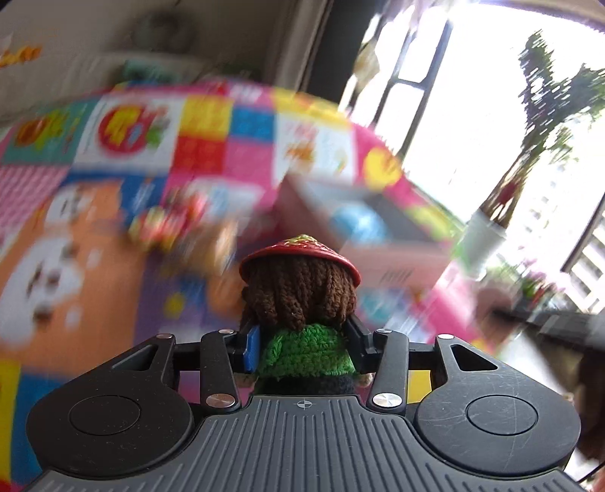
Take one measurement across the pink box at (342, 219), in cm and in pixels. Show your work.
Actual span ≈ 26.6 cm
Edge pixels: (283, 179), (435, 281)
Apparent span = √((435 − 283)² + (281 − 179)²) = 183 px
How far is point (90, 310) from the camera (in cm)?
18.6
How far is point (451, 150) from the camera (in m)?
2.285
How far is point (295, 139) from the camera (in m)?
0.572
